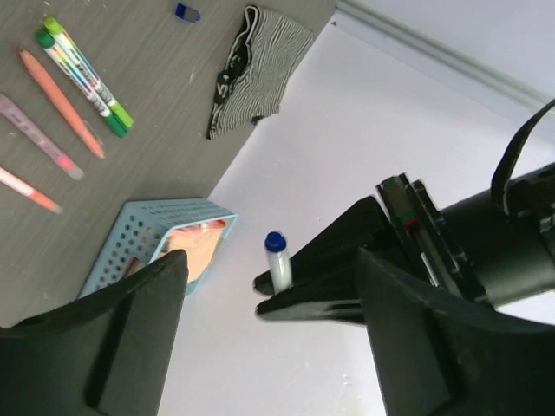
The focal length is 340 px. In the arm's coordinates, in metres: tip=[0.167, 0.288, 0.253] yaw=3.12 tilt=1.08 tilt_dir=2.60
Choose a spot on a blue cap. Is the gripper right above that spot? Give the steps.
Blue cap: pixel (276, 243)
Spot straight below the gripper: (267, 252)
Gap right in the picture: about 0.005 m
Gap up in the picture: about 0.003 m
Picture right, in the arm's axes = (cos(yaw), sin(yaw)) = (cos(3.12), sin(3.12)) = (-1.000, 0.022)
Picture up, in the arm's axes = (-sin(yaw), cos(yaw)) = (-0.022, -1.000)
Move = gap right * picture right + gap up * picture up = 0.005 * (-1.000, 0.022) + 0.003 * (-0.022, -1.000) = (-0.005, -0.003) m
Target = tip + move = (0.167, 0.288) + (-0.005, -0.003) = (0.162, 0.285) m
Distance to move = sqrt((-0.005)^2 + (-0.003)^2) = 0.006 m
Lined up (within 0.02 m)? 0.006 < 0.02, so yes
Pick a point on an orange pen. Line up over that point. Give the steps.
Orange pen: pixel (37, 71)
Spot straight below the gripper: (267, 252)
Gap right in the picture: about 0.033 m, after correcting for the viewing angle (in raw pixels, the point is left of the landing spot)
Gap up in the picture: about -0.071 m, after correcting for the viewing angle (in raw pixels, the point is above the landing spot)
Picture right, in the arm's axes = (cos(yaw), sin(yaw)) = (cos(3.12), sin(3.12)) = (-1.000, 0.022)
Picture up, in the arm's axes = (-sin(yaw), cos(yaw)) = (-0.022, -1.000)
Move = gap right * picture right + gap up * picture up = 0.033 * (-1.000, 0.022) + (-0.071) * (-0.022, -1.000) = (-0.031, 0.072) m
Target = tip + move = (0.167, 0.288) + (-0.031, 0.072) = (0.136, 0.360) m
Distance to move = sqrt((-0.031)^2 + 0.072^2) = 0.078 m
Lined up to begin with (within 0.02 m)? 0.078 >= 0.02, so no
